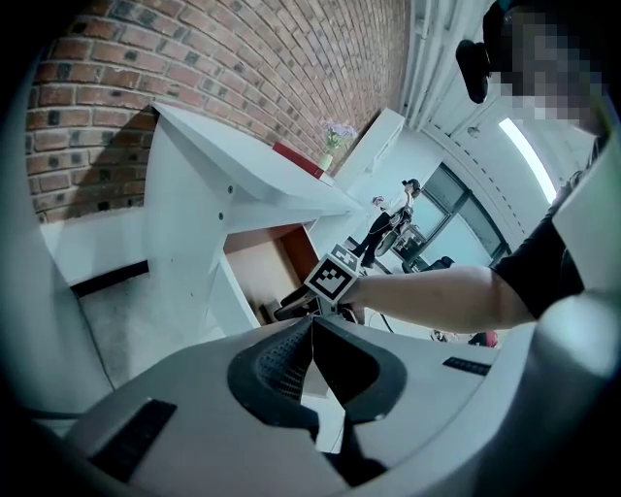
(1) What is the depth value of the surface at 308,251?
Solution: Maybe 48.0 cm.
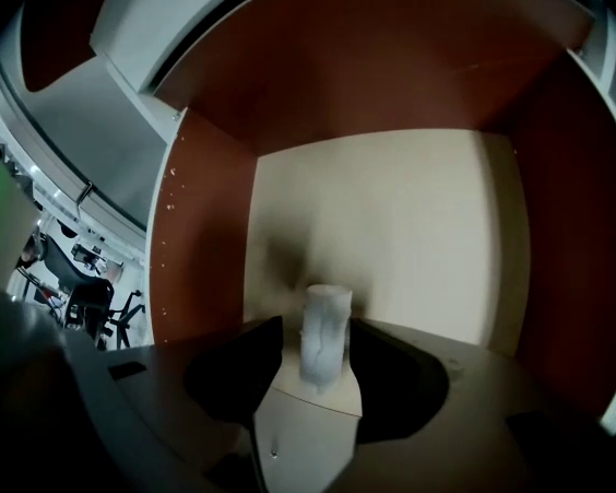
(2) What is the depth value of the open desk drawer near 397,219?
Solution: Maybe 13.7 cm.
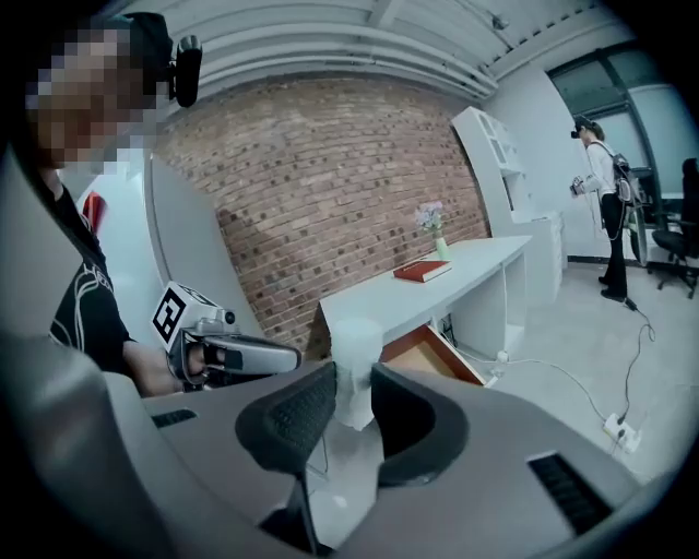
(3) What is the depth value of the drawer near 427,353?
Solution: Maybe 62.1 cm.
